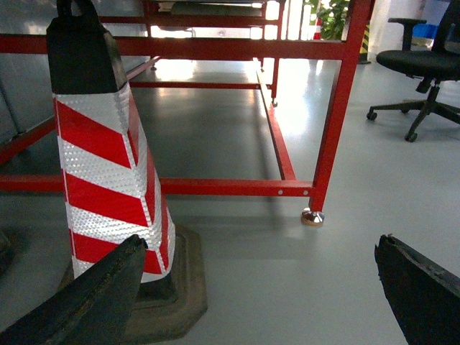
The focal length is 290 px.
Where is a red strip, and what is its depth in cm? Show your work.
Position in the image: (79, 129)
Edge pixels: (85, 150), (99, 124)
Apparent size = sqrt((99 - 85)^2 + (150 - 124)^2) = 30 px
Actual size ≈ 5.4 cm
Depth = focal length * actual size / apparent size = 290 * 5.4 / 30 = 52.2 cm
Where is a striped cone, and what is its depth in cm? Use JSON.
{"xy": [116, 201], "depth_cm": 55.5}
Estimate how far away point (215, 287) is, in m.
0.764
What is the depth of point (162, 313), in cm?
66.7
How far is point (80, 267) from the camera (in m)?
0.605
